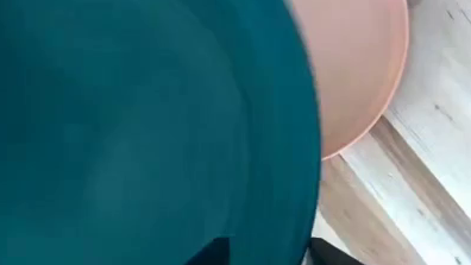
**If the image were rotated 180 degrees, which side would the teal plate @ 88,130 be on, left or right?**
Right

**Suppose the image is mirrored across its vertical midline. Is the tan plate @ 347,2 then right or left of centre?**
Left

